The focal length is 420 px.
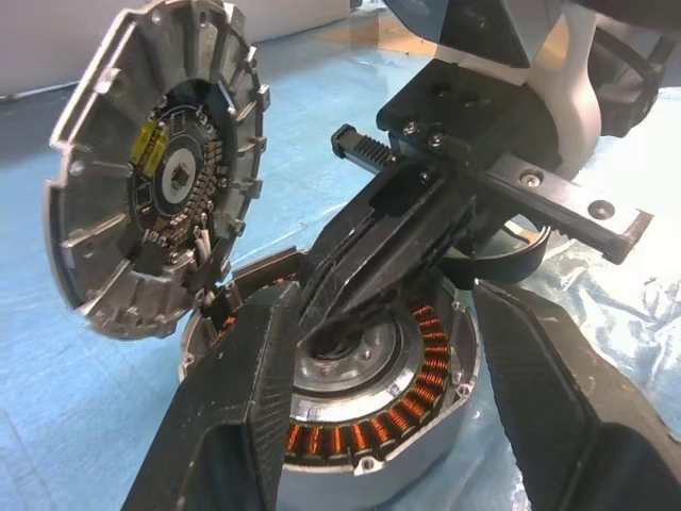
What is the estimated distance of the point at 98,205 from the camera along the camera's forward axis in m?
0.09

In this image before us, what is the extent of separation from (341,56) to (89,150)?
576 millimetres

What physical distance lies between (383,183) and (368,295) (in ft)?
0.13

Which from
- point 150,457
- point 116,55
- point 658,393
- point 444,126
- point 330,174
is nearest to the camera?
point 150,457

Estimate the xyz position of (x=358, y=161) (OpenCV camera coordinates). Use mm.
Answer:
(5, -37, 159)

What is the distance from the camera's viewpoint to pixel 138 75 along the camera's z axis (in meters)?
0.09

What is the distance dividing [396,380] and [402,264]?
0.112 feet

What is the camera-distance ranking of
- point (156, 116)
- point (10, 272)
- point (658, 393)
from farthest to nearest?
point (10, 272) → point (658, 393) → point (156, 116)

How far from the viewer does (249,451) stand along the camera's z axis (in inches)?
2.50

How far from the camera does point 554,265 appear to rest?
0.22 metres

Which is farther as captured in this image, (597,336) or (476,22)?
(597,336)

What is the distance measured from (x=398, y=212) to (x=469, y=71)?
5.0cm

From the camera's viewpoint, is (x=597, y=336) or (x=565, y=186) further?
(x=597, y=336)

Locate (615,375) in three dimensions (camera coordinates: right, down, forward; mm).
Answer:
(42, 18, 66)

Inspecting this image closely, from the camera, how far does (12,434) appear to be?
14.9cm

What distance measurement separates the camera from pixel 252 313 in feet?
0.30

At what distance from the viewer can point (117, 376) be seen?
16.8cm

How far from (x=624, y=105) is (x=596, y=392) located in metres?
0.11

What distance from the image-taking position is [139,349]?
0.585 ft

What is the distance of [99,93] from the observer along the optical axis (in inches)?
3.03

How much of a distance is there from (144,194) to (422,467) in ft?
0.35

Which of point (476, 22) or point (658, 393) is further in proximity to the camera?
point (658, 393)

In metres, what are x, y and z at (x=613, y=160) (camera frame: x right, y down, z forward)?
(0.203, -0.076, 0.317)
